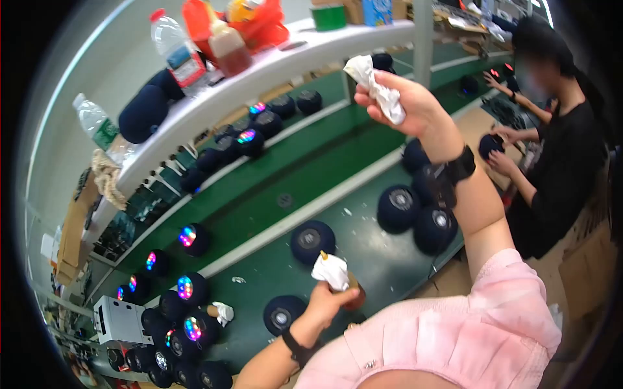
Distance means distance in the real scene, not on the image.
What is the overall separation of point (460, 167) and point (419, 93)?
11.1 centimetres

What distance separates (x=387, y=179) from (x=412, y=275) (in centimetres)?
36.1

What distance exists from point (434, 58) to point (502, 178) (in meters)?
1.066

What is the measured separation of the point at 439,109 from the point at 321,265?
31.1cm

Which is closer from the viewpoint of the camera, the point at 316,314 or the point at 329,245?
the point at 316,314

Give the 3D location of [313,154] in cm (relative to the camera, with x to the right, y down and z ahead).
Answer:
(-3.4, -20.7, 95.7)

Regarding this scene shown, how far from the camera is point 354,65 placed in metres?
0.205

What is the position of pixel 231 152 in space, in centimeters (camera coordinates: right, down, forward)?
(-42.6, -21.3, 87.5)

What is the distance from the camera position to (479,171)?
0.764ft

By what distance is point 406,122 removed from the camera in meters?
0.232

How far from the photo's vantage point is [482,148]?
59.7cm

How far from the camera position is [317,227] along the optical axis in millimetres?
564

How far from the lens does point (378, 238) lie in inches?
24.04

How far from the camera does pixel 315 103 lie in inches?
36.12

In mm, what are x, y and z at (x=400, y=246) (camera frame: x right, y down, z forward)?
(250, 156, 576)

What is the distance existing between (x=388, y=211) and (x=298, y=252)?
0.974ft

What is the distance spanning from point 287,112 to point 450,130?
2.977 ft

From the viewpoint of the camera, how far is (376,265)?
0.572 m

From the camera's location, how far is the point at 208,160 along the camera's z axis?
885 mm
